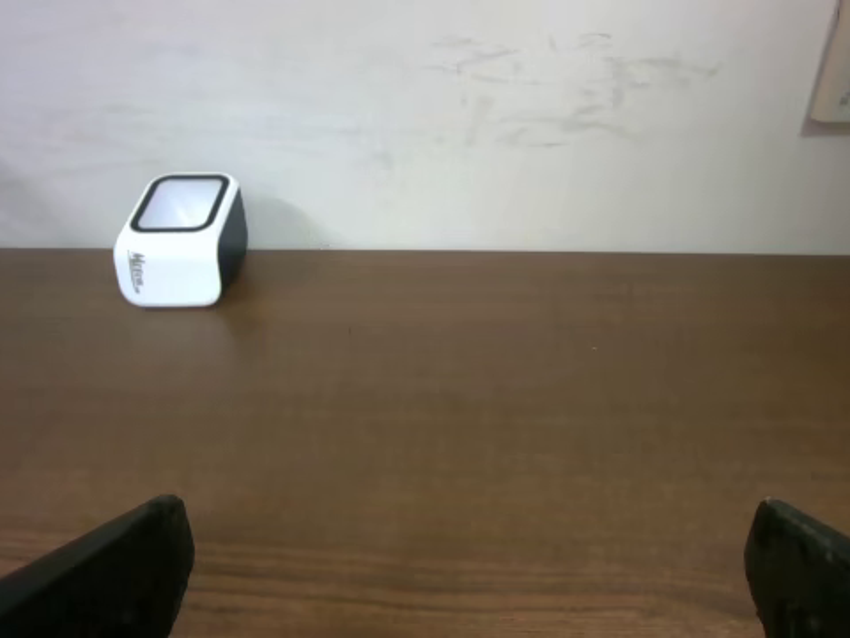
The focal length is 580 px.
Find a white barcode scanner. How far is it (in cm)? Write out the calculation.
Location: (181, 240)
Endpoints: (117, 240), (247, 240)
Size in the image = 247 − 117 = 130 px
Physical size ≈ 11.4 cm
Depth = focal length × physical size / size in the image = 580 × 11.4 / 130 = 50.9 cm
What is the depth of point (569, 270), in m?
0.584
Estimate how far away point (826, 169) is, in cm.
57.8
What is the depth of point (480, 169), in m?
0.591
